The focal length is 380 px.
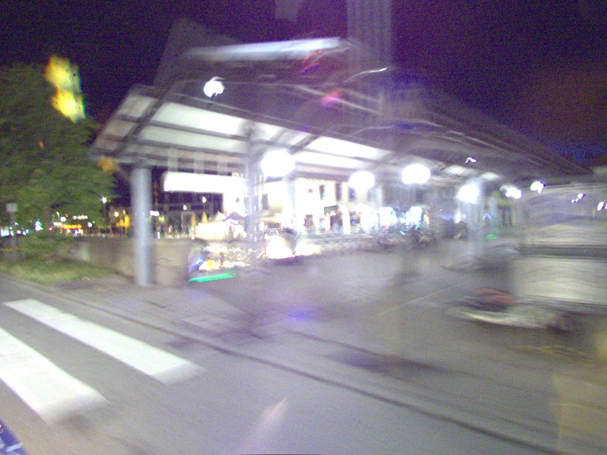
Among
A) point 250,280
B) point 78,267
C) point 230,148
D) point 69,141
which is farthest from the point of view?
point 69,141

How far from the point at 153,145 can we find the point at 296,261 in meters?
30.6

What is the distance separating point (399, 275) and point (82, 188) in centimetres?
999

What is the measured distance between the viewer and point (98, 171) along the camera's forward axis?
12921mm

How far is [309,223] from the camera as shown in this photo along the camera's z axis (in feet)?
158

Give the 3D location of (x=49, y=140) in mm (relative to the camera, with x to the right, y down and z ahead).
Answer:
(-7907, -2619, 11375)

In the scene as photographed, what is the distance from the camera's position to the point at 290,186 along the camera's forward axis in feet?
150

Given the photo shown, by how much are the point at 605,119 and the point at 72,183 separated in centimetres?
1248

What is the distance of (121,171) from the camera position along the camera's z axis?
9.57 m

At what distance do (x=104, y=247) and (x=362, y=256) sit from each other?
8639 mm

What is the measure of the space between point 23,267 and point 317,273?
932 cm

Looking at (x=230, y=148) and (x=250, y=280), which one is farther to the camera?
(x=230, y=148)

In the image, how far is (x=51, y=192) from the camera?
11.8 metres

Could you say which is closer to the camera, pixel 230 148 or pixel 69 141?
pixel 230 148

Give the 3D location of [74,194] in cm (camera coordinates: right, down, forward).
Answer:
(-757, -105, 1212)

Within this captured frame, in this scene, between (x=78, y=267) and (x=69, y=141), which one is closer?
(x=78, y=267)

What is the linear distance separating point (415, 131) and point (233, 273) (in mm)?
7120

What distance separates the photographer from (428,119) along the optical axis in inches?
149

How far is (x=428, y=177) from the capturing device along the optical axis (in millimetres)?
20901

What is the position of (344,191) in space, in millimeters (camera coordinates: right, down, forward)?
(4320, -3713, 40492)

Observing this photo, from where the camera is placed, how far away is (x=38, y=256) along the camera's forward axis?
14762mm

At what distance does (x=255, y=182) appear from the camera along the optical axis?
6060 millimetres

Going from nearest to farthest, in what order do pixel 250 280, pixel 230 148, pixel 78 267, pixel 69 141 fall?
1. pixel 250 280
2. pixel 78 267
3. pixel 230 148
4. pixel 69 141
